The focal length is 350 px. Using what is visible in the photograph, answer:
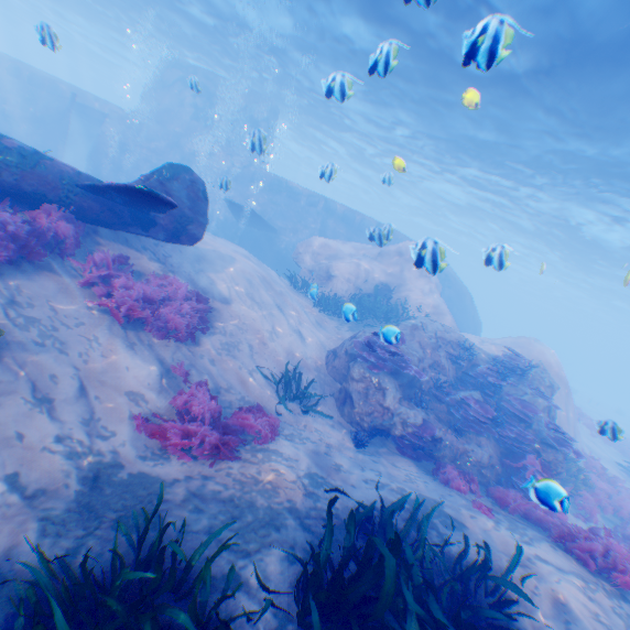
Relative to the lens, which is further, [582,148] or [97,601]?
[582,148]

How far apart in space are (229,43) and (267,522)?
28.4 meters

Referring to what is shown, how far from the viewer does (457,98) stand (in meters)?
17.4

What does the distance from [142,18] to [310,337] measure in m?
29.6

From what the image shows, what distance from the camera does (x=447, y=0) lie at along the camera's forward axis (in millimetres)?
11916

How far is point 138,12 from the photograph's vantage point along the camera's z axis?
2574cm

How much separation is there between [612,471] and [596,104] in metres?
16.1

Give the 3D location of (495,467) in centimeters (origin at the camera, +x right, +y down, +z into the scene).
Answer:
(505, 431, 998)

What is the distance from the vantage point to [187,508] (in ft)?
15.5

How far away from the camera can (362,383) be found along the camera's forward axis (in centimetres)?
999

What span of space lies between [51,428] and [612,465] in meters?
24.7

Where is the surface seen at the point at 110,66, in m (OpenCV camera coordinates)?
(-30.31, -36.67, 52.16)

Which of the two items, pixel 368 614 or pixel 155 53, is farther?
pixel 155 53

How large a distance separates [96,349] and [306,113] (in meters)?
30.4

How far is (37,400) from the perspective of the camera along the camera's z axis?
16.1 ft

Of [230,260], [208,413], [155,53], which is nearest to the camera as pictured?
[208,413]

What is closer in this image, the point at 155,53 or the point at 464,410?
the point at 464,410

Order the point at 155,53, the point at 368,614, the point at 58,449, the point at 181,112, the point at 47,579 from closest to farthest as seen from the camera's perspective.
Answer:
the point at 47,579 < the point at 368,614 < the point at 58,449 < the point at 181,112 < the point at 155,53

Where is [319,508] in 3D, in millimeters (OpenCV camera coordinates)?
(73, 3136, 5636)

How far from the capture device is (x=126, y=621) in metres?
2.84

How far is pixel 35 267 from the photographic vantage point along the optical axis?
6.30 m

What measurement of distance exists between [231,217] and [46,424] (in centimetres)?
2022

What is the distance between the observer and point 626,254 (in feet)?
92.2
